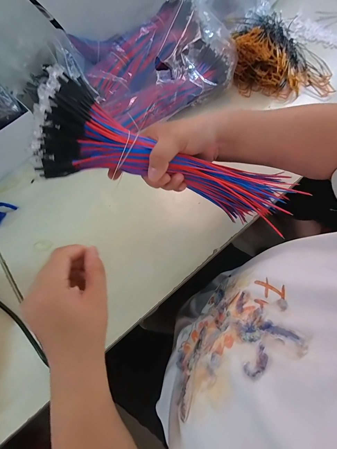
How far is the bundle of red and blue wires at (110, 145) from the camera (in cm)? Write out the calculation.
Endpoints: (40, 118), (283, 235)
Physical size ≈ 32.0 cm
Apparent size = √((283 − 40)² + (235 − 118)²) = 270 px
Focal length ≈ 210 px
Distance from the camera = focal length × physical size / apparent size = 210 × 32.0 / 270 = 24.9 cm
